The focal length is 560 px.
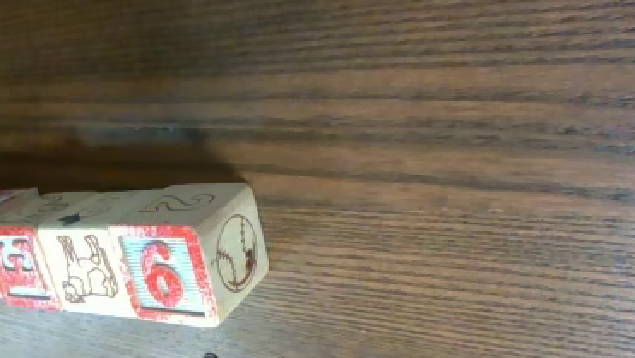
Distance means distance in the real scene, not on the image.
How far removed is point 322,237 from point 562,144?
0.062 metres

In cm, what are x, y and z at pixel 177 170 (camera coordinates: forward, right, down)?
(16.6, -4.3, -0.3)

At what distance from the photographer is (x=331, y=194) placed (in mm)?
150

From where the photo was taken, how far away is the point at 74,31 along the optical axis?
0.162 metres

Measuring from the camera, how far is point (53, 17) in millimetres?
164

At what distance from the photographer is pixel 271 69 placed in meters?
0.144

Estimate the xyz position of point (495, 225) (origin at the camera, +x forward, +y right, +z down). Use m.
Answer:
(0.138, 0.041, 0.011)

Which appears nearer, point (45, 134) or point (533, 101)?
point (533, 101)

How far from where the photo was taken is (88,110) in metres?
0.171

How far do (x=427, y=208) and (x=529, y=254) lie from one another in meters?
0.025

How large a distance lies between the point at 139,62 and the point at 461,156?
92 mm

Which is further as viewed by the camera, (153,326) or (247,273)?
(153,326)

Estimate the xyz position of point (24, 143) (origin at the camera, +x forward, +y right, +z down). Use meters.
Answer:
(0.188, -0.106, -0.013)

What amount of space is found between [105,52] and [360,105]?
0.262 ft

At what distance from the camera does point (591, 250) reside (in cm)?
13.2

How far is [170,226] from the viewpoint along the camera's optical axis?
13.5 cm

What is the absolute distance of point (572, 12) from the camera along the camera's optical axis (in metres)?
0.117

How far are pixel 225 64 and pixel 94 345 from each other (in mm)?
135

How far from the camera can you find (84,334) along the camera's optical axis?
8.43 inches

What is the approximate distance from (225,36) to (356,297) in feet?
0.262

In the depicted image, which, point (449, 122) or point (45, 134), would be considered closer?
point (449, 122)

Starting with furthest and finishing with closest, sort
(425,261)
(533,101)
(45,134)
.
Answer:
(45,134) > (425,261) > (533,101)

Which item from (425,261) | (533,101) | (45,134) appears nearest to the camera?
(533,101)
